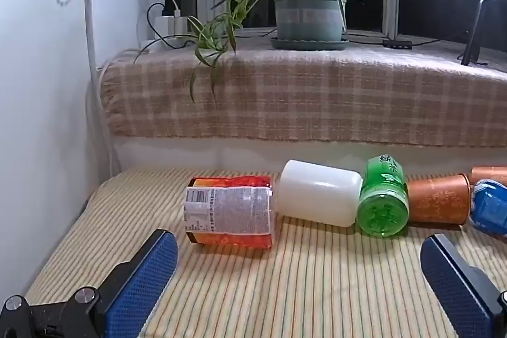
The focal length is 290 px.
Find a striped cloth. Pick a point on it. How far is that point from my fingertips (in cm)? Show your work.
Where the fingertips would meet: at (295, 227), depth: about 13.1 cm
Striped cloth: at (362, 94), depth: about 42.6 cm
Ahead = object depth - fingertip depth = 42.6 - 13.1 = 29.5 cm
Right of the fingertips: about 10.0 cm
Down from the fingertips: about -12.1 cm
Total distance = sqrt(ahead^2 + right^2 + down^2) = sqrt(29.5^2 + 10.0^2 + (-12.1)^2) = 33.4 cm
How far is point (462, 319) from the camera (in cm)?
6.8
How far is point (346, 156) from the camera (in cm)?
47.5
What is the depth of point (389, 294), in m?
0.265
